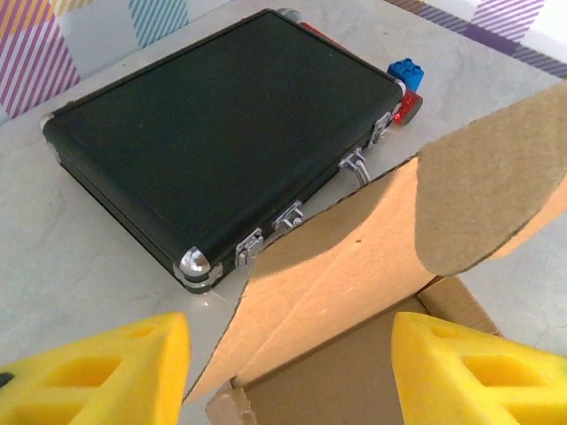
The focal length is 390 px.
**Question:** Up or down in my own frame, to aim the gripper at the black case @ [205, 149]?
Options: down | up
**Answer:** down

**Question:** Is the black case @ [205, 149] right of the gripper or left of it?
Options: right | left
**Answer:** left

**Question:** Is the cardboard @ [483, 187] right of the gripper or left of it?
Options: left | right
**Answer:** right

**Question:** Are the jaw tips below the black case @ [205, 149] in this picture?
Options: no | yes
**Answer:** yes

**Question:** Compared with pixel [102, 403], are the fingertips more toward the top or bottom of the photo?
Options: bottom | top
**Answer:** top

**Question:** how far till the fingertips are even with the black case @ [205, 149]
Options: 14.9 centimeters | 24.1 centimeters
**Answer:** 24.1 centimeters

